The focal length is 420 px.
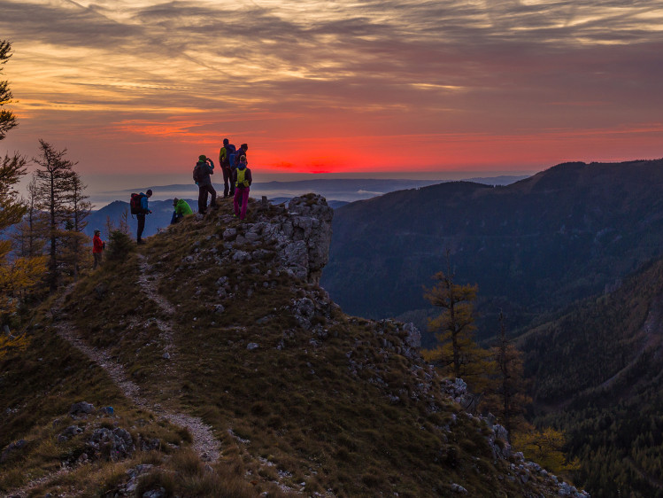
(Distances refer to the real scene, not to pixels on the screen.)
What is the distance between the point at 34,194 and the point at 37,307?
21.6m

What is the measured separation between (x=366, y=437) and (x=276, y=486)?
7379 millimetres

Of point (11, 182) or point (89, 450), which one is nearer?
point (89, 450)

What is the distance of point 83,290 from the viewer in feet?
114

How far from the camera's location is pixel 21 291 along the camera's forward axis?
44448 mm

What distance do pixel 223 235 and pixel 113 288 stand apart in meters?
8.57

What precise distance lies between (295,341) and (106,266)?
2040 centimetres

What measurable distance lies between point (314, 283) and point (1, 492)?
81.2ft

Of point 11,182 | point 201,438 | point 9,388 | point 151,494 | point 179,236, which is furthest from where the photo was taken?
point 179,236

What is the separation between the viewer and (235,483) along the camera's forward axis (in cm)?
1110

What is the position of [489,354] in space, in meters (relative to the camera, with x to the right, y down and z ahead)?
(15.18, 10.06, 39.37)

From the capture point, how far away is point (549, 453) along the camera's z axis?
38121 mm

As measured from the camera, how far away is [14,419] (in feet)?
67.9

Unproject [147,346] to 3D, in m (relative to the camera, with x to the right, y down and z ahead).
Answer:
(-10.07, 5.36, 24.52)

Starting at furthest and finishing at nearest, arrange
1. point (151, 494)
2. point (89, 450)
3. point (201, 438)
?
1. point (201, 438)
2. point (89, 450)
3. point (151, 494)

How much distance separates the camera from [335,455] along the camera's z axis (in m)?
18.0

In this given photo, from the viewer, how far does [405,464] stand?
19103 mm

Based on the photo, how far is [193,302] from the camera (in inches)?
1115

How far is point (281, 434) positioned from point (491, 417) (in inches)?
723

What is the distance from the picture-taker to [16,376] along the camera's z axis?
84.4 ft

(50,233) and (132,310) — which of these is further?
(50,233)

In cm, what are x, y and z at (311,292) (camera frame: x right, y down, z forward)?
(-133, 305, 2984)

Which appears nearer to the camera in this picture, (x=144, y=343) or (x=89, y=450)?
(x=89, y=450)
